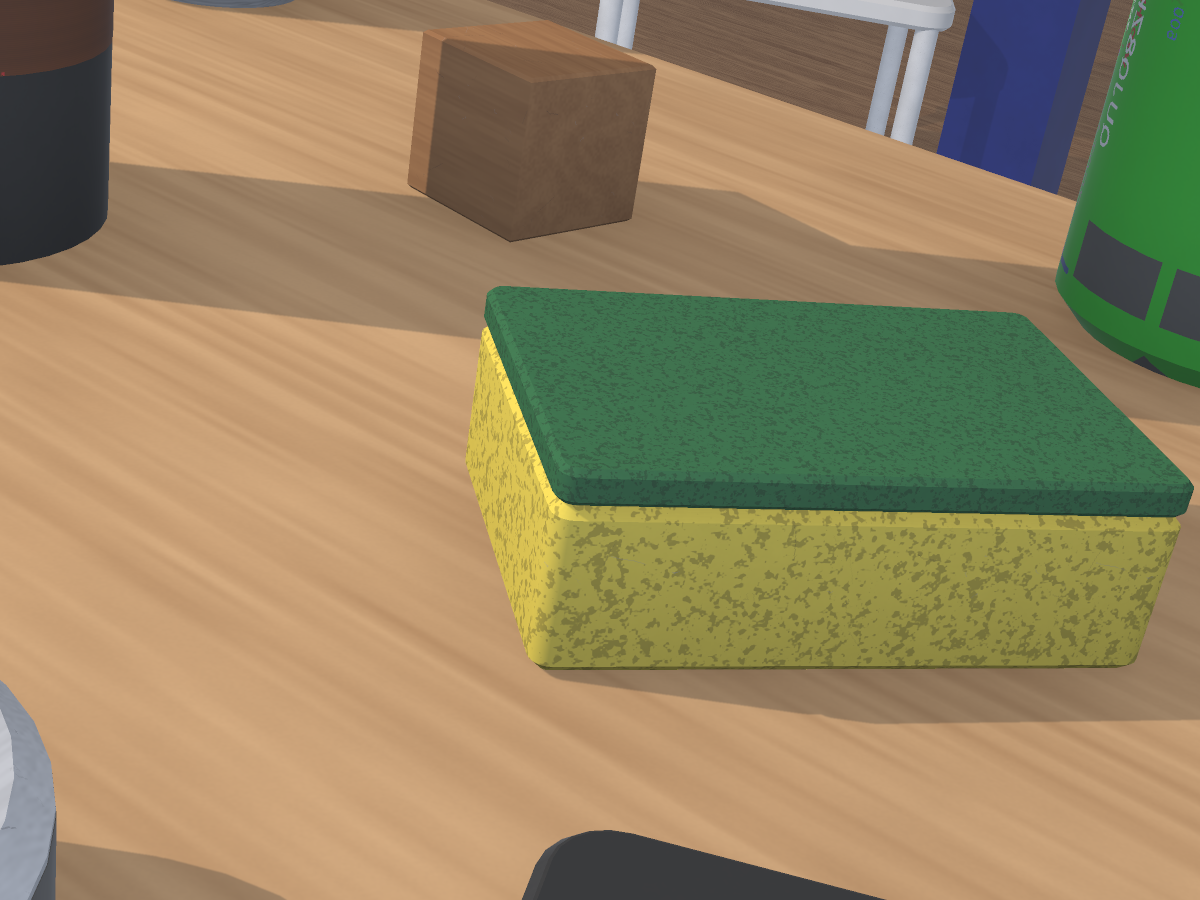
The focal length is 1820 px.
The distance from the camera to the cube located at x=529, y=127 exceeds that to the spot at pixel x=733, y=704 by 5.6 in.
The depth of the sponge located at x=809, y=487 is 10.5 in.
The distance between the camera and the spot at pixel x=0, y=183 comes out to 14.4 in.
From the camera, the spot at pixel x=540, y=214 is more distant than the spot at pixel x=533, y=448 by 6.1 in.
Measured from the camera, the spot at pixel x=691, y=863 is 8.9 in away.
